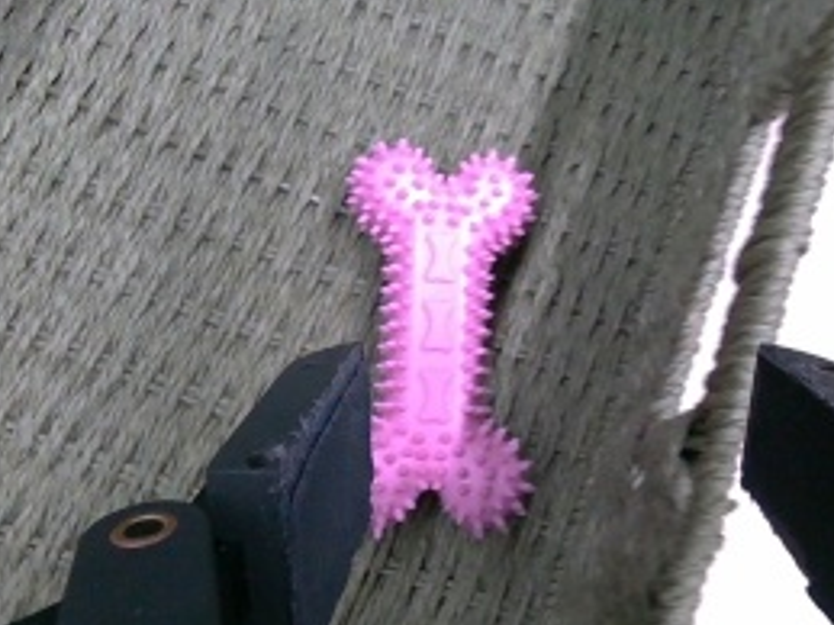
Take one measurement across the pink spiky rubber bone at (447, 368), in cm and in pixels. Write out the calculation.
Physical size ≈ 10.1 cm
Endpoints: (441, 174), (452, 515)
Size in the image = √((452 - 441)² + (515 - 174)²) = 341 px
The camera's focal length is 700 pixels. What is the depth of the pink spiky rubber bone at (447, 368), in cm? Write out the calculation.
Distance from the camera = focal length · physical size / size in the image = 700 · 10.1 / 341 = 20.7 cm
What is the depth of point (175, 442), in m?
0.218
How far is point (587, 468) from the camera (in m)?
0.229
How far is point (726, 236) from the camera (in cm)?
17.2
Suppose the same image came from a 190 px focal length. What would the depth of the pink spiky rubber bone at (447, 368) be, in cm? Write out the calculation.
Distance from the camera = focal length · physical size / size in the image = 190 · 10.1 / 341 = 5.6 cm
